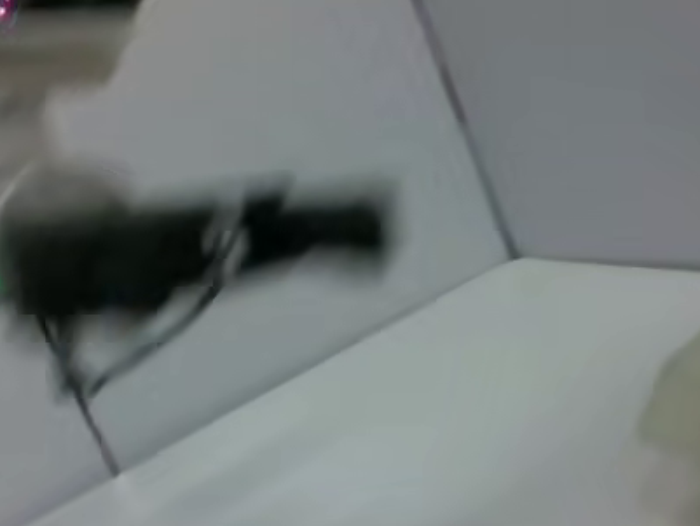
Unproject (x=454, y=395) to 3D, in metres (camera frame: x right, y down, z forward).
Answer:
(0.072, 0.091, 0.720)

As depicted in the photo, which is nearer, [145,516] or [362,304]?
[145,516]

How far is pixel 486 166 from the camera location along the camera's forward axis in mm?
945

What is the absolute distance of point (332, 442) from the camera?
73.5 centimetres

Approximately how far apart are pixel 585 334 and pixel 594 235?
5.58 inches

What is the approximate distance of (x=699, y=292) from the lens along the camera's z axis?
711 millimetres

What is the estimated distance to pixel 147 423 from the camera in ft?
2.90

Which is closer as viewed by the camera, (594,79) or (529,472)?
(529,472)

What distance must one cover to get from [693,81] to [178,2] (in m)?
0.40

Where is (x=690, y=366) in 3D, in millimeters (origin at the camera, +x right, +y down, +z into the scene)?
(154, 47, 480)

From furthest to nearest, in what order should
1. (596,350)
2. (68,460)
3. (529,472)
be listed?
(68,460) > (596,350) > (529,472)

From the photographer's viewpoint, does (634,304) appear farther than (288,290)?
No

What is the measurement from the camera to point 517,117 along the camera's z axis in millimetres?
868

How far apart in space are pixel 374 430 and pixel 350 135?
29.3 cm

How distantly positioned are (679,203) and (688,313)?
90mm

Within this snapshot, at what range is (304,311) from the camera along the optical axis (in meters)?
0.92

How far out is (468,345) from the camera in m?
0.80

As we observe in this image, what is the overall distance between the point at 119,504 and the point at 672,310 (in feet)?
1.41

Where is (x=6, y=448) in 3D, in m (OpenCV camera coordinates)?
(-0.275, 0.148, 0.838)

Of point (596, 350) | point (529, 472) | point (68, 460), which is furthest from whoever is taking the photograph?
point (68, 460)

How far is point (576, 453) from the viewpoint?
0.57m

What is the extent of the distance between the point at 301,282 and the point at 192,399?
0.448ft

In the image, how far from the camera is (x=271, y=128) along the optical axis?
88.5 cm
